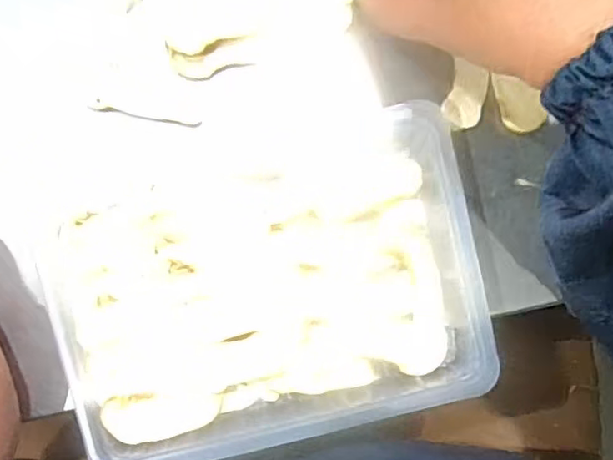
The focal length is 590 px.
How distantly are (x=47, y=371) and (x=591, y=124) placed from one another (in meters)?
0.269

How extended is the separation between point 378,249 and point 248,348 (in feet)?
0.276

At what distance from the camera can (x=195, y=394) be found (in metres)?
0.283

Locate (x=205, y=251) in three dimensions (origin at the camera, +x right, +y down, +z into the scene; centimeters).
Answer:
(-4.9, 1.2, 28.7)

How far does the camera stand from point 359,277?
0.305m

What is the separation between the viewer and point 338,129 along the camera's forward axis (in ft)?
1.059

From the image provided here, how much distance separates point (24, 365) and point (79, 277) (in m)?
0.061

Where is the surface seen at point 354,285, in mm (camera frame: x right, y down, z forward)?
(24, 30, 304)

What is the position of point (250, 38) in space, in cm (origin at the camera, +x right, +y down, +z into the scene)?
(-3.0, -9.5, 32.2)

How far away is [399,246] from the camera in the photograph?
1.013 feet

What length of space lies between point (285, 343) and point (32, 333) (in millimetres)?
131

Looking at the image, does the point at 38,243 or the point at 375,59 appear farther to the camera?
the point at 375,59

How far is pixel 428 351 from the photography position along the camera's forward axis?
0.304m

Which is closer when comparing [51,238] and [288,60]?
[51,238]

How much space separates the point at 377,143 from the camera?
1.050 ft

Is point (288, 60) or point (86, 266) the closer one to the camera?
point (86, 266)

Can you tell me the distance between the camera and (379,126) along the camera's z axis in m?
0.321

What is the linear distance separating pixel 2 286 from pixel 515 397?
1.068 feet

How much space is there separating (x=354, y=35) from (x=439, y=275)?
12.9 cm

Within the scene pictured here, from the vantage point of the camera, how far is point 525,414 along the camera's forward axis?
39.0 cm

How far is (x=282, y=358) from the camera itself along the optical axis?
29.4 cm
